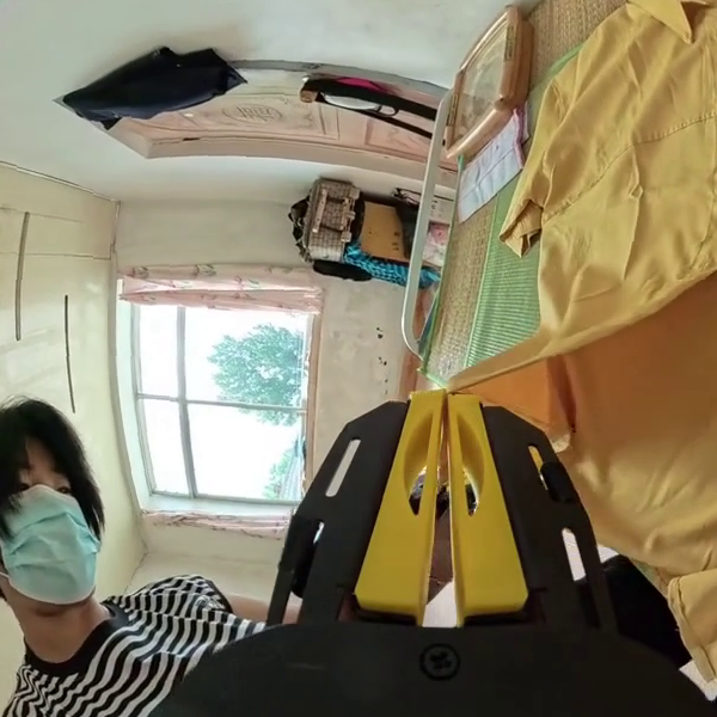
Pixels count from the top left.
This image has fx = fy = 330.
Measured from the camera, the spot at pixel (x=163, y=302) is 3.5 m away.
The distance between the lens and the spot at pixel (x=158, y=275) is 3.4 m.
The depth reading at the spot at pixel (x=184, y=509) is 4.1 m.
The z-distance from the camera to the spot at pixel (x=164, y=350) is 3.8 m.
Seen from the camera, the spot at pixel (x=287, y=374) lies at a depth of 4.0 m.
